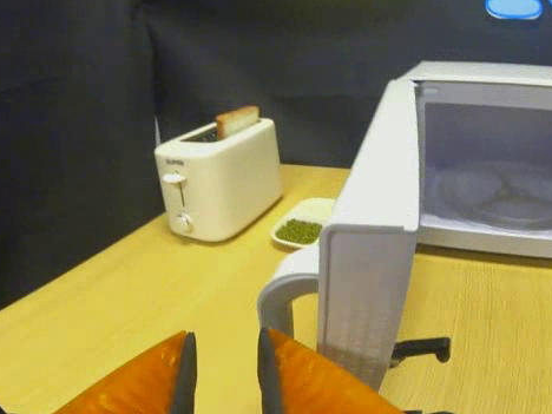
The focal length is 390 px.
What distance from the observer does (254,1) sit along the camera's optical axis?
0.754 metres

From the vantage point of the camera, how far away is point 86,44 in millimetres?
736

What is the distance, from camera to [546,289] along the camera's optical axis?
1.107ft

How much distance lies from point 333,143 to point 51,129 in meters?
0.625

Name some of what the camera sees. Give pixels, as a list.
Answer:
- wooden table [549, 356]
- white curved handle [284, 296]

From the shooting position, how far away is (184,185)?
532mm

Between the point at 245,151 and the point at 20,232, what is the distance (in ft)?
1.786

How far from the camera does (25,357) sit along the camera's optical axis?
0.336 metres

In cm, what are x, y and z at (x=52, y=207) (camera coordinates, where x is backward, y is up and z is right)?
(-76.0, -0.6, -49.6)

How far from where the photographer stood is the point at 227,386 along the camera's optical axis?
31.3 centimetres

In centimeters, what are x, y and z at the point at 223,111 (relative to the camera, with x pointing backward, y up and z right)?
(-92.2, 27.1, -12.7)

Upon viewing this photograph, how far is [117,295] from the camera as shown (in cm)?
45.3

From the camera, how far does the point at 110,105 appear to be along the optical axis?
840 mm

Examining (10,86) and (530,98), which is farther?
(10,86)

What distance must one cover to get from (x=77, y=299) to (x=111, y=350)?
132mm

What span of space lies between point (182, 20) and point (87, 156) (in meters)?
0.457

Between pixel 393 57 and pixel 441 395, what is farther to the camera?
pixel 393 57
